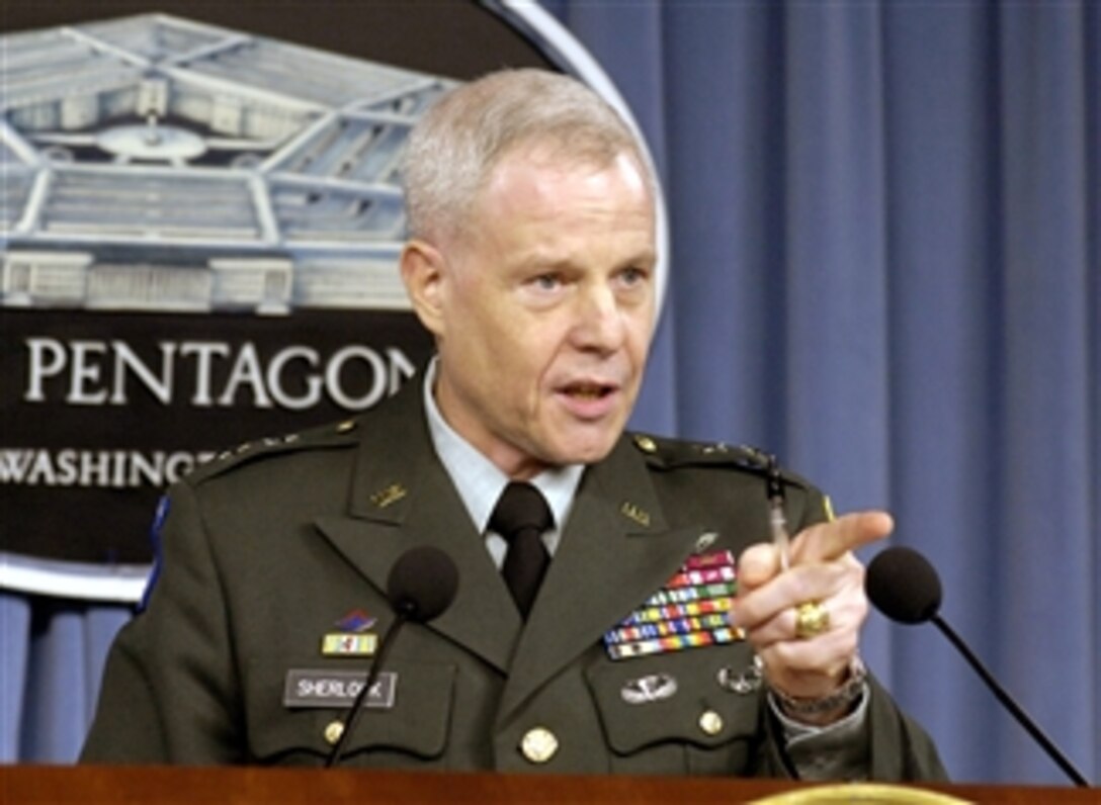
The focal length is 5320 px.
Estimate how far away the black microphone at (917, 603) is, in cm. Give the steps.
Edges: (864, 584), (1089, 784)
True size parallel to the image plane: about 19.4 cm
Size in the image = sqrt((1089 - 864)^2 + (784 - 584)^2) = 301 px
Distance = focal length * true size / size in the image = 5320 * 19.4 / 301 = 342.9 cm
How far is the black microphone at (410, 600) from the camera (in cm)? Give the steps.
Edges: (437, 547), (327, 768)
True size parallel to the image plane: about 15.9 cm
Size in the image = sqrt((437 - 327)^2 + (768 - 547)^2) = 247 px
Distance = focal length * true size / size in the image = 5320 * 15.9 / 247 = 342.5 cm
